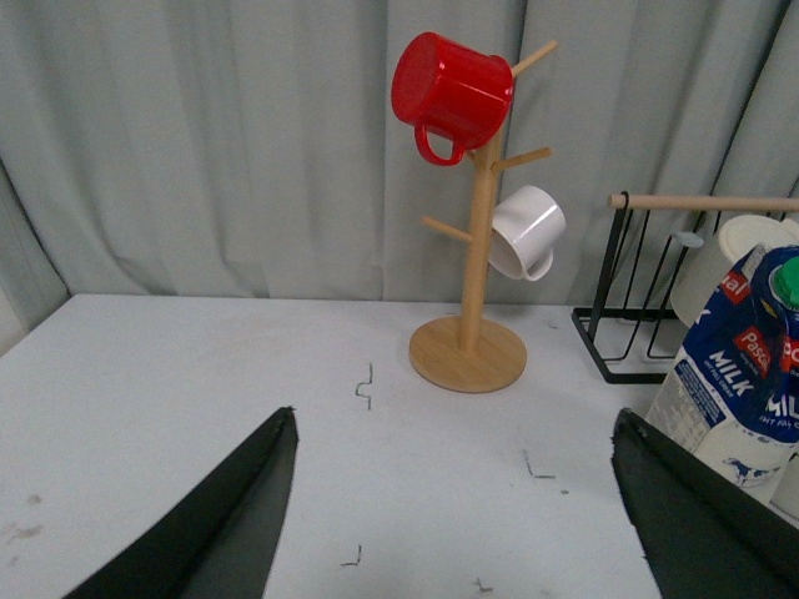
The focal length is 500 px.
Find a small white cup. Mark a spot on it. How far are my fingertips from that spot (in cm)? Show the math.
Where the fingertips would meet: at (443, 412), depth ≈ 10.2 cm
Small white cup: at (528, 221), depth ≈ 46.6 cm
Forward = object depth − fingertip depth = 46.6 − 10.2 = 36.4 cm
Right of the fingertips ≈ 11.2 cm
Down from the fingertips ≈ -10.2 cm
Distance = √(forward² + right² + down²) = √(36.4² + 11.2² + (-10.2)²) = 39.4 cm
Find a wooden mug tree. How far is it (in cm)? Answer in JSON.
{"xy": [465, 352], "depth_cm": 52.2}
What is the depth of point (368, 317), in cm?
60.1
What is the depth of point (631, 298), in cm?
60.7
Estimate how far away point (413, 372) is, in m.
0.515
